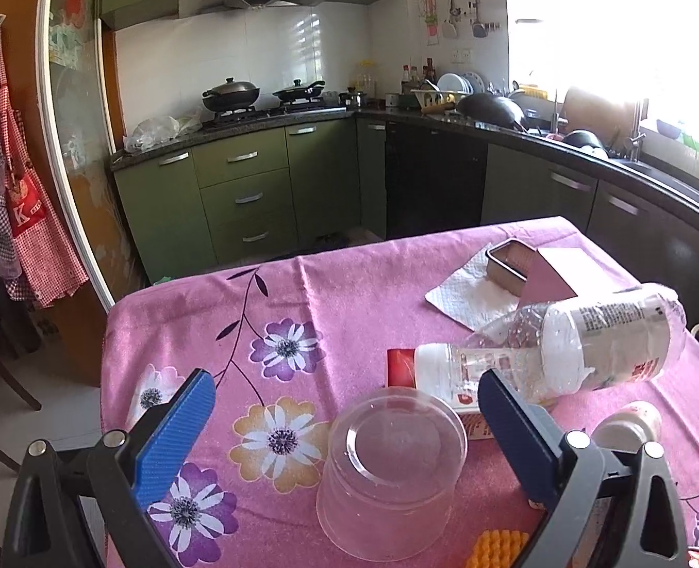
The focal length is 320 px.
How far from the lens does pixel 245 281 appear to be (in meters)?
0.304

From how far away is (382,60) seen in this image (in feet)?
5.873

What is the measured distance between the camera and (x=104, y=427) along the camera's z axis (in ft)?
0.622

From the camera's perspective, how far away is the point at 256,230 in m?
1.612

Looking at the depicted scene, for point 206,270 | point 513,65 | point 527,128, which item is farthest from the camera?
point 206,270

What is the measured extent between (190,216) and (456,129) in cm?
125.5

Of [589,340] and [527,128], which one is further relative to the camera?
[527,128]

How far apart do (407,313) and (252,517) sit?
0.212 metres

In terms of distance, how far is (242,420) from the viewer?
20.2cm

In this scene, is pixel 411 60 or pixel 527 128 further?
pixel 411 60

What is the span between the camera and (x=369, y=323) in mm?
279

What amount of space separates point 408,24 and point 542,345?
216.3 centimetres

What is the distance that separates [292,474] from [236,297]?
0.179 meters

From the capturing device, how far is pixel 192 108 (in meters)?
1.519

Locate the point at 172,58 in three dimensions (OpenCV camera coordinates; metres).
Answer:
(-1.037, -1.337, 1.301)

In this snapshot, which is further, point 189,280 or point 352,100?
point 352,100

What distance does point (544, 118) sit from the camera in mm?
1049

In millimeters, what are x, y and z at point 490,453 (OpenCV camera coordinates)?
(92, 109, 170)

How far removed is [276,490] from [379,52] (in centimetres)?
238.8

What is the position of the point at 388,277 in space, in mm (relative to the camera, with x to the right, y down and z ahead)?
(40, -7, 320)

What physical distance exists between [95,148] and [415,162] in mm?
1412

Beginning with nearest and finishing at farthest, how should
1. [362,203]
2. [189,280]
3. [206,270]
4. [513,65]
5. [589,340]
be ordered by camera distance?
[589,340] < [189,280] < [513,65] < [206,270] < [362,203]

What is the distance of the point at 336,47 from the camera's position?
68.11 inches
